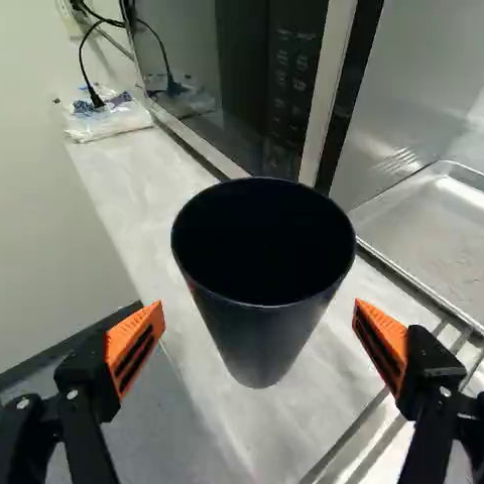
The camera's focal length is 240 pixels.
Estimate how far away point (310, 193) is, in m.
0.14
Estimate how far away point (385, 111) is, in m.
0.23
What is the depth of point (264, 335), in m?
0.11
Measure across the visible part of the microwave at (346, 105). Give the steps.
Physical size ~ 61.7 cm
Edges: (146, 105), (472, 105)
Apparent size = 472 - 146 = 326 px
